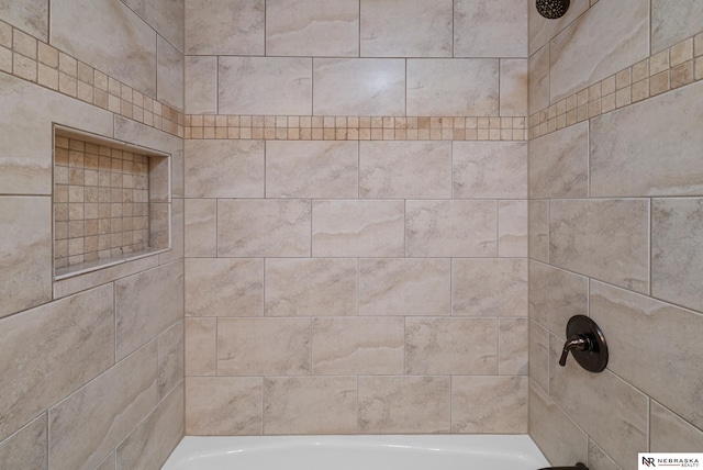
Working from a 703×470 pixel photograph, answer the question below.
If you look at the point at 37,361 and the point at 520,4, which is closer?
the point at 37,361

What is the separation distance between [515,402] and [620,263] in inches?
36.0

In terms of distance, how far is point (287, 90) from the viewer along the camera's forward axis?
1.71 metres

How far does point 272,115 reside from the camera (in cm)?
171

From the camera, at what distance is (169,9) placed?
5.14ft

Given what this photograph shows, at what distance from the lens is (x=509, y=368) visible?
1744 mm

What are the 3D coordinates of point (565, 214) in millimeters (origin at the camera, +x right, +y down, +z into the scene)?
(784, -75, 1428)

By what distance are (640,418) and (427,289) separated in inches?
33.6

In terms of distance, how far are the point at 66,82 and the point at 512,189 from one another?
1634mm

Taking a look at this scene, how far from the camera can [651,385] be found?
1.00 meters

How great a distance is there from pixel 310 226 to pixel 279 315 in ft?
1.37

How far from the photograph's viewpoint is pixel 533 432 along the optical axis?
1.71 meters

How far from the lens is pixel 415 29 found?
171 centimetres

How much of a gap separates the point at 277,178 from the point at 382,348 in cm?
89

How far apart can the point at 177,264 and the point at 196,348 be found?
1.28ft

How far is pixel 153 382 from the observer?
1472mm

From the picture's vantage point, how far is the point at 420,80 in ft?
5.64

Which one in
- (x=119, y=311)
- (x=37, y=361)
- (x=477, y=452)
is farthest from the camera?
(x=477, y=452)

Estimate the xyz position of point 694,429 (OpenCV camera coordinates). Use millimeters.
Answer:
(768, 436, 870)

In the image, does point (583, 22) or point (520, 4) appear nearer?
point (583, 22)

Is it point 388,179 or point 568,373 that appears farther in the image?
point 388,179

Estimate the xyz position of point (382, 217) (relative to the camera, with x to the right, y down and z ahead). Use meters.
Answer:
(0.14, -0.08, 1.72)

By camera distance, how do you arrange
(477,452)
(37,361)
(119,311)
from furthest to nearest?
1. (477,452)
2. (119,311)
3. (37,361)
